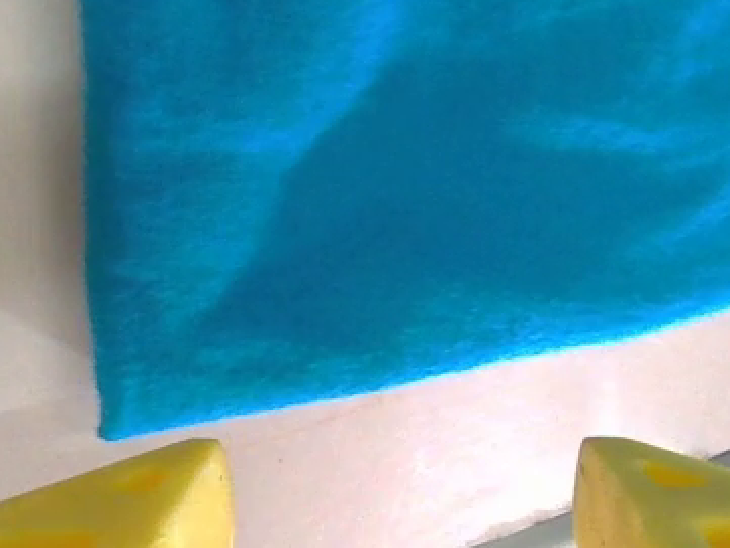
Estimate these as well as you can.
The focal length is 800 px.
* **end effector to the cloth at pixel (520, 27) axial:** 5.5 cm
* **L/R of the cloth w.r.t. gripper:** right
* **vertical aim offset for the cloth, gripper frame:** up by 4.0 cm
